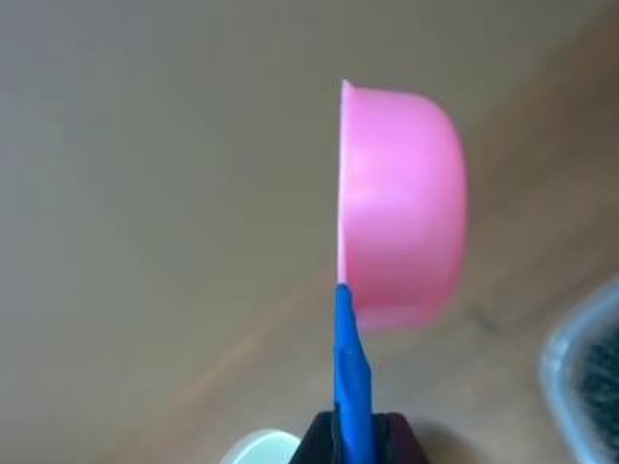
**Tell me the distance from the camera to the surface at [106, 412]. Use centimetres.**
81.3 cm

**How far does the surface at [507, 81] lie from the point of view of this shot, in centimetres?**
51.8 cm

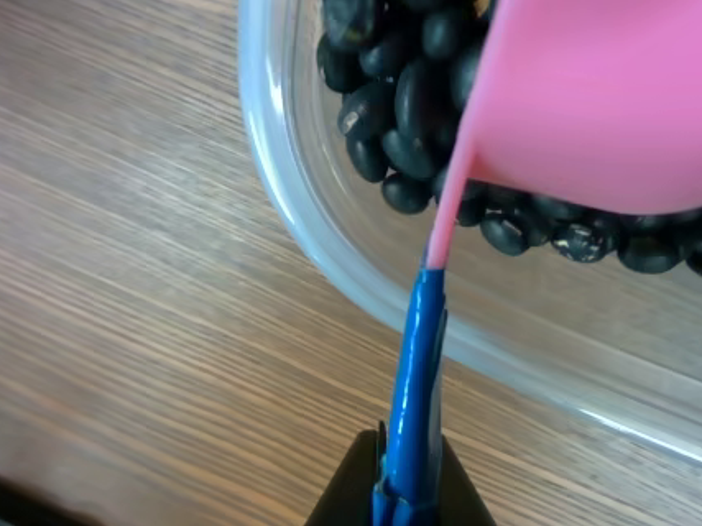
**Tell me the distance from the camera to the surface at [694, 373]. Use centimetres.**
15.3 cm

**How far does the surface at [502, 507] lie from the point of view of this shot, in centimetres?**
21.4 cm

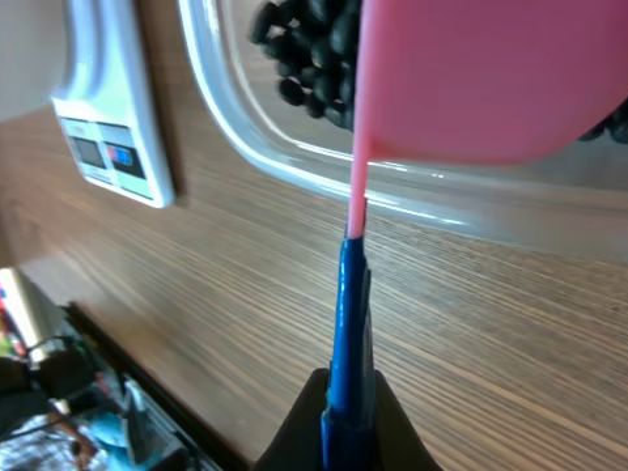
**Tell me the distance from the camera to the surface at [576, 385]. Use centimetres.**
14.9 cm

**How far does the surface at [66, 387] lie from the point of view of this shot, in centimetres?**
58.4 cm

